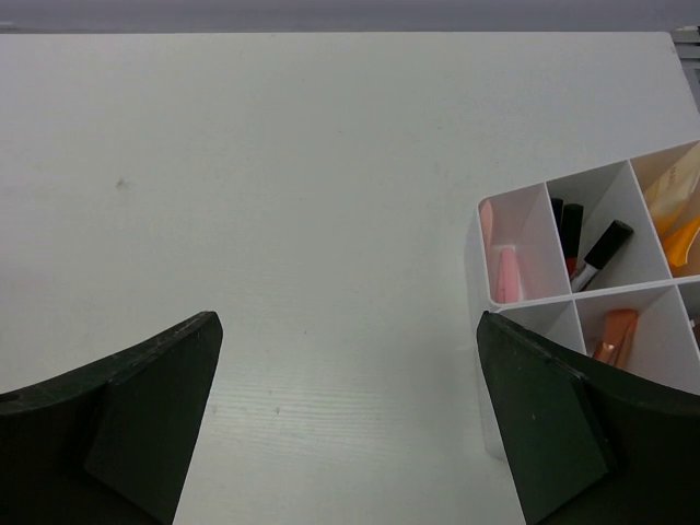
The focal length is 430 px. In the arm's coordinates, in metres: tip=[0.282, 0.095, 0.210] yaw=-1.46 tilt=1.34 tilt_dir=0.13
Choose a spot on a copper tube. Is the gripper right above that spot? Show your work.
Copper tube: at (615, 334)
Spot straight below the gripper: (370, 413)
Gap right in the image ≈ 0.169 m
Gap up in the image ≈ 0.041 m
Image right, in the arm's axes = (cos(yaw), sin(yaw)) = (cos(-1.46), sin(-1.46)) = (0.111, -0.994)
Image up, in the arm's axes = (-sin(yaw), cos(yaw)) = (0.994, 0.111)
Move = gap right × image right + gap up × image up = 0.169 × (0.111, -0.994) + 0.041 × (0.994, 0.111) = (0.060, -0.163) m
Target = tip + move = (0.282, 0.095) + (0.060, -0.163) = (0.342, -0.068) m
Length of the move = √(0.060² + (-0.163)²) = 0.174 m
Lined up (within 0.02 m)? 0.174 ≥ 0.02, so no
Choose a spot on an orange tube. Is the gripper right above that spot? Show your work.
Orange tube: at (683, 235)
Spot straight below the gripper: (370, 413)
Gap right in the image ≈ 0.201 m
Gap up in the image ≈ 0.088 m
Image right, in the arm's axes = (cos(yaw), sin(yaw)) = (cos(-1.46), sin(-1.46)) = (0.111, -0.994)
Image up, in the arm's axes = (-sin(yaw), cos(yaw)) = (0.994, 0.111)
Move = gap right × image right + gap up × image up = 0.201 × (0.111, -0.994) + 0.088 × (0.994, 0.111) = (0.110, -0.190) m
Target = tip + move = (0.282, 0.095) + (0.110, -0.190) = (0.392, -0.095) m
Length of the move = √(0.110² + (-0.190)²) = 0.220 m
Lined up (within 0.02 m)? 0.220 ≥ 0.02, so no
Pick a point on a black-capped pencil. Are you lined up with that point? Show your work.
Black-capped pencil: at (604, 254)
Spot straight below the gripper: (370, 413)
Gap right in the image ≈ 0.166 m
Gap up in the image ≈ 0.092 m
Image right, in the arm's axes = (cos(yaw), sin(yaw)) = (cos(-1.46), sin(-1.46)) = (0.111, -0.994)
Image up, in the arm's axes = (-sin(yaw), cos(yaw)) = (0.994, 0.111)
Move = gap right × image right + gap up × image up = 0.166 × (0.111, -0.994) + 0.092 × (0.994, 0.111) = (0.110, -0.155) m
Target = tip + move = (0.282, 0.095) + (0.110, -0.155) = (0.392, -0.060) m
Length of the move = √(0.110² + (-0.155)²) = 0.190 m
Lined up (within 0.02 m)? 0.190 ≥ 0.02, so no
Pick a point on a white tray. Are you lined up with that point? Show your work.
White tray: at (529, 243)
Spot straight below the gripper: (370, 413)
Gap right in the image ≈ 0.135 m
Gap up in the image ≈ 0.127 m
Image right, in the arm's axes = (cos(yaw), sin(yaw)) = (cos(-1.46), sin(-1.46)) = (0.111, -0.994)
Image up, in the arm's axes = (-sin(yaw), cos(yaw)) = (0.994, 0.111)
Move = gap right × image right + gap up × image up = 0.135 × (0.111, -0.994) + 0.127 × (0.994, 0.111) = (0.141, -0.120) m
Target = tip + move = (0.282, 0.095) + (0.141, -0.120) = (0.423, -0.025) m
Length of the move = √(0.141² + (-0.120)²) = 0.185 m
Lined up (within 0.02 m)? 0.185 ≥ 0.02, so no
